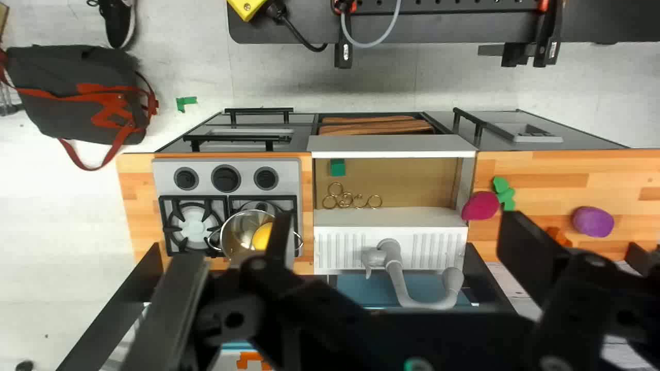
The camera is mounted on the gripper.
**Question:** Say which is nearer to the lens: the point at (208, 17) or the point at (447, 206).
**Answer:** the point at (447, 206)

**Question:** Does the point at (632, 257) fall at a range of less than 52 centimeters from the camera?
**Answer:** no

**Question:** Between the point at (619, 271) and the point at (110, 281), what's closest to the camera?
**Answer:** the point at (619, 271)

**Question:** distance camera the point at (58, 28)
A rough figure will do.
**Answer:** 121 centimeters

**Question:** Is distance camera to the point at (285, 172) smaller than 190 centimeters?
**Answer:** yes

**Question:** Please estimate how far the point at (619, 271) lies from the point at (285, 172). A rough figure will do.
**Answer:** 67 centimeters

**Question:** dist the point at (208, 17) to the point at (110, 281)? A rough figure will do.
**Answer:** 112 centimeters

